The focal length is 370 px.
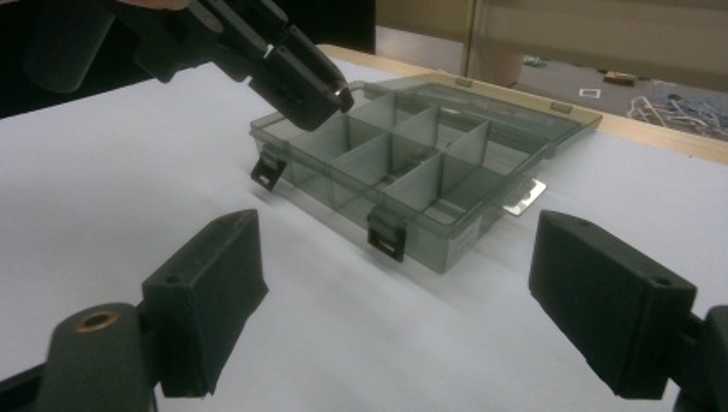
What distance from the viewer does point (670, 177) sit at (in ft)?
0.98

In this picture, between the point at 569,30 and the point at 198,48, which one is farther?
the point at 569,30

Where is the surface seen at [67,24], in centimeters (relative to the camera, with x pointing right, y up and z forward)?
(-13.6, 8.3, 17.0)

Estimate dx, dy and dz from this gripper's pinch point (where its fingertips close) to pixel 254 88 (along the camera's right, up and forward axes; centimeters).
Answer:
(-5.8, 6.0, 5.7)

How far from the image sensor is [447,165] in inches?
10.30

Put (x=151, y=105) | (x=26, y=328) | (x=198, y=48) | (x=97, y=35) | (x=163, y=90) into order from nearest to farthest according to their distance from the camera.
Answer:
(x=198, y=48)
(x=97, y=35)
(x=26, y=328)
(x=151, y=105)
(x=163, y=90)

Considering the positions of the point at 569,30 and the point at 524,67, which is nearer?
the point at 569,30

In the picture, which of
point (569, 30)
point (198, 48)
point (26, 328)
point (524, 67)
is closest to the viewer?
point (198, 48)

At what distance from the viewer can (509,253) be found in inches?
9.43

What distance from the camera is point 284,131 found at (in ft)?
1.07

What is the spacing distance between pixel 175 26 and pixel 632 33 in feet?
5.44

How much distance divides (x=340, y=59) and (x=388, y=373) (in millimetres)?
551

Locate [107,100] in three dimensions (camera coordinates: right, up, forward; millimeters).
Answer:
(-321, 132, 464)

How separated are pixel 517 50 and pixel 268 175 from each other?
5.444 feet

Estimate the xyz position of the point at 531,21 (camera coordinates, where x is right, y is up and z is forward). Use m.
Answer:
(0.684, 0.755, 1.516)

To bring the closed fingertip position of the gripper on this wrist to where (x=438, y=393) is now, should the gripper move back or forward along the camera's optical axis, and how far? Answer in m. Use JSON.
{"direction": "forward", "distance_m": 0.060}

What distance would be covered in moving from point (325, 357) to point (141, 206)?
20.3 centimetres

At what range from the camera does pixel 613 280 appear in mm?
72

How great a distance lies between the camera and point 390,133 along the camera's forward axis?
286 mm

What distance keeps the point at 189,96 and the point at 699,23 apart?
5.111 feet

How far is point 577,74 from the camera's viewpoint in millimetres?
2285

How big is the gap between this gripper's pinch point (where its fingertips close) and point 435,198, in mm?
170

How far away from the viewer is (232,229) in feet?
0.28

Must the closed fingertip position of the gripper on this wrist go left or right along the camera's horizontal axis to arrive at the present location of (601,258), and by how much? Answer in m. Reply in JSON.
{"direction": "right", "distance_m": 0.039}

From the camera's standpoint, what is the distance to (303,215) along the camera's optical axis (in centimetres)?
27.7

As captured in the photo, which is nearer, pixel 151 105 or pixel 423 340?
pixel 423 340

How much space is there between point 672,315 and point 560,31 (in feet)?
5.68
